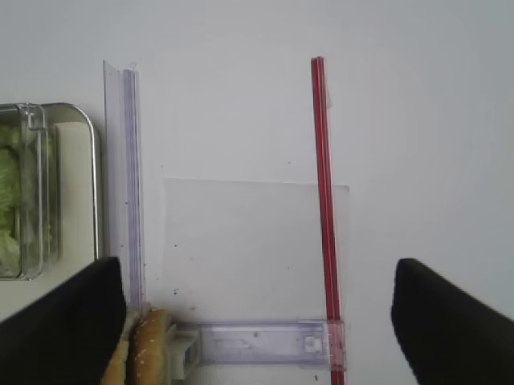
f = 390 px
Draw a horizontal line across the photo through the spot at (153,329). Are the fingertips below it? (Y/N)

N.

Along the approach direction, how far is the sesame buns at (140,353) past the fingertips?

Approximately 0.099m.

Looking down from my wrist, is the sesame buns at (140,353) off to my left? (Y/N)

Y.

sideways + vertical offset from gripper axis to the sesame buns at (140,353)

0.076m left; 0.125m down.

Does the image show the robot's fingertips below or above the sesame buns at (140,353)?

Above.

